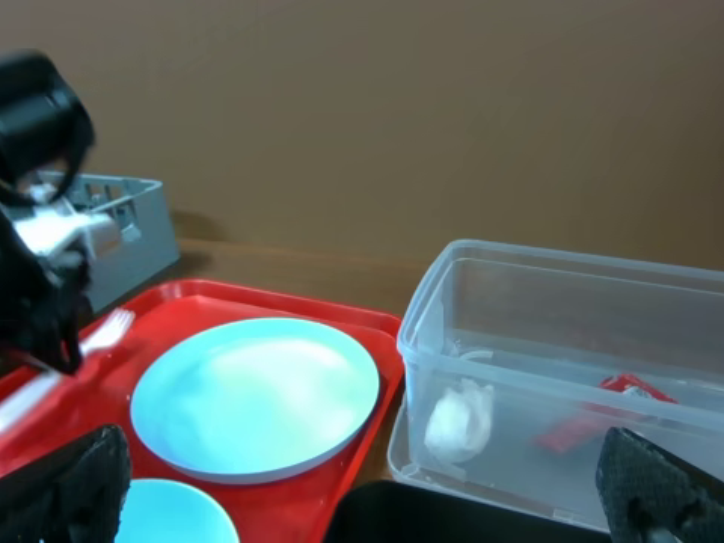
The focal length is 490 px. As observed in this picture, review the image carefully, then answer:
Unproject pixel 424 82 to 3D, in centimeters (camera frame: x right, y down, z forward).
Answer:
(7.0, -21.1, 54.2)

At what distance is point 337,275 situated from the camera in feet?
1.95

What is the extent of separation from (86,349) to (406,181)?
1.261ft

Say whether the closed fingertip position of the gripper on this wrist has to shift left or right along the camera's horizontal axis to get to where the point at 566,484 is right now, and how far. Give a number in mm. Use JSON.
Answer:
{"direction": "right", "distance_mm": 114}

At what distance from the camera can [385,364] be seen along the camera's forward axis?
0.43m

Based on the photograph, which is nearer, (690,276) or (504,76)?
(690,276)

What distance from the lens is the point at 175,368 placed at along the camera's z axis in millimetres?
405

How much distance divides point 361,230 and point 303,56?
220 millimetres

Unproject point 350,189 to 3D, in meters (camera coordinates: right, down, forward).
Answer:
(-0.014, -0.104, 0.621)

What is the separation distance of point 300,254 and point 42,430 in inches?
14.33

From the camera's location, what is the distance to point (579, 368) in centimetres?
41.3

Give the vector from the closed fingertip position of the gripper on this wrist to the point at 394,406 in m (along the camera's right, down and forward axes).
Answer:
(0.025, 0.069, 0.280)

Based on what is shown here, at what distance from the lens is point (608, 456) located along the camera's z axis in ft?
0.30

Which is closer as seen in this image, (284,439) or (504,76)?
(284,439)

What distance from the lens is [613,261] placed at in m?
0.39

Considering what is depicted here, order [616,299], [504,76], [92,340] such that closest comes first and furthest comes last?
1. [616,299]
2. [92,340]
3. [504,76]

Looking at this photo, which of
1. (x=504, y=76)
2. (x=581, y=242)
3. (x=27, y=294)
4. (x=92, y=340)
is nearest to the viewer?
(x=27, y=294)

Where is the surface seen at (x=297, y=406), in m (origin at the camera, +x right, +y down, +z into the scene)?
(-0.049, 0.103, 0.375)

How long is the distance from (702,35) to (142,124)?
0.66 meters

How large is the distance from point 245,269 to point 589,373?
0.40 m

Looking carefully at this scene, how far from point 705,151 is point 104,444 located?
0.59m

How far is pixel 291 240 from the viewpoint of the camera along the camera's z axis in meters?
0.68

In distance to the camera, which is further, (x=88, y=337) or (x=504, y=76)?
(x=504, y=76)

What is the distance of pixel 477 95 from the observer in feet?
1.75

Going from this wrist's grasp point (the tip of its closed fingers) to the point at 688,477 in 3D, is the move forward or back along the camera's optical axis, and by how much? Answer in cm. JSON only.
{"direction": "back", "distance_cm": 2.4}

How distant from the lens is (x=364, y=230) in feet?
2.10

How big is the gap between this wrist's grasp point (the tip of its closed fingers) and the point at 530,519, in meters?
0.19
